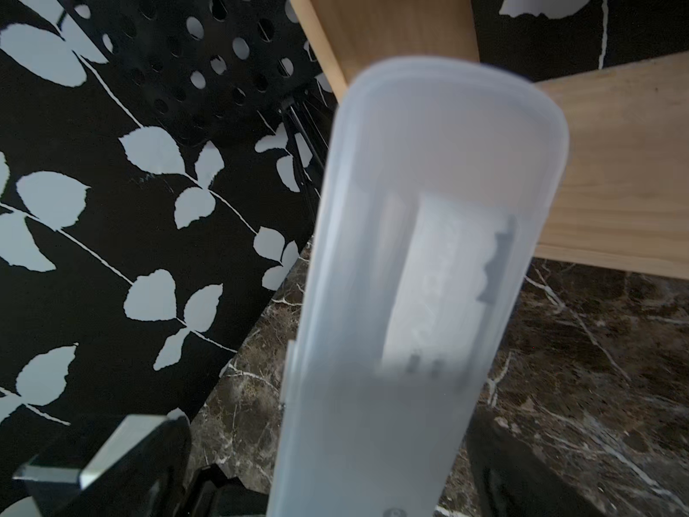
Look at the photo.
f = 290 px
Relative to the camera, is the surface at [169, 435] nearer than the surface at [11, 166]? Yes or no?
yes
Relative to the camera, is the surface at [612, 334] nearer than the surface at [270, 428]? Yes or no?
yes
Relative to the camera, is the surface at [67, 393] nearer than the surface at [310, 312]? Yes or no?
no
